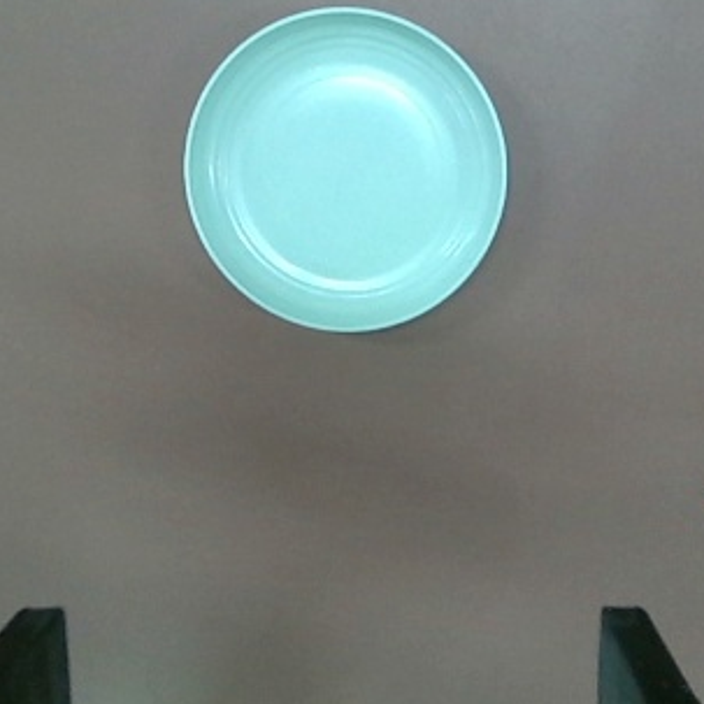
Prompt: Give me the width of the green plate, please. I need it in millimetres. No need to be exact.
Response: ~196 mm

